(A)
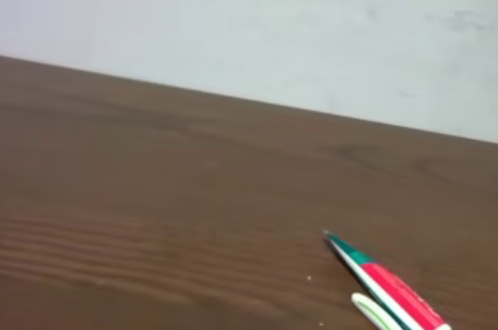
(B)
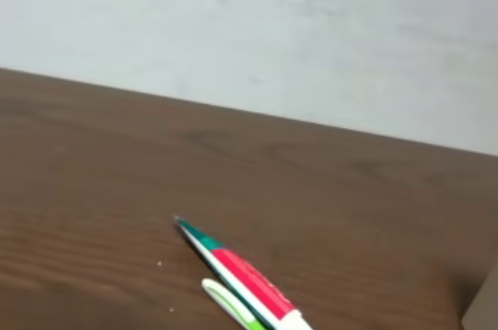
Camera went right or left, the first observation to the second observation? right
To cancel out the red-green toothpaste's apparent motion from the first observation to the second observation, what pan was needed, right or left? left
